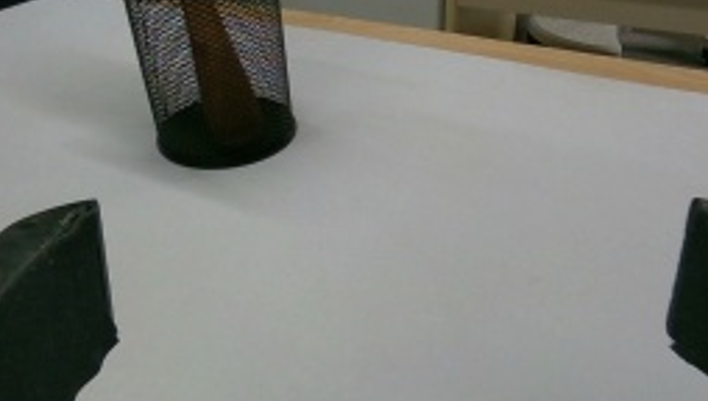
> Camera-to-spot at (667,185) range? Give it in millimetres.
Roughly 301 millimetres.
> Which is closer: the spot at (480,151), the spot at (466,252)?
The spot at (466,252) is the nearer one.
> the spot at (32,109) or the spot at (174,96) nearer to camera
The spot at (174,96), I think.
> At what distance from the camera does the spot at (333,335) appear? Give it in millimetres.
Around 228 millimetres.
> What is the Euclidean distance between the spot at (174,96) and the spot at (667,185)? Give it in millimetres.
251 millimetres or so.
